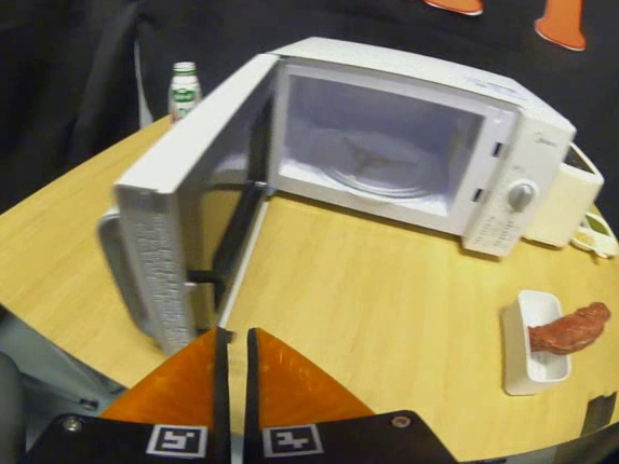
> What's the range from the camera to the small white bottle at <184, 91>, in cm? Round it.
58 centimeters
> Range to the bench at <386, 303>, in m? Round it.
0.41 meters
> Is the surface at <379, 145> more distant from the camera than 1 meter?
no
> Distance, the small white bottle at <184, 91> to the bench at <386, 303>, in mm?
539 millimeters
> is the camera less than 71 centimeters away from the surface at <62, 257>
yes
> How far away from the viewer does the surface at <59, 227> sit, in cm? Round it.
44 centimeters
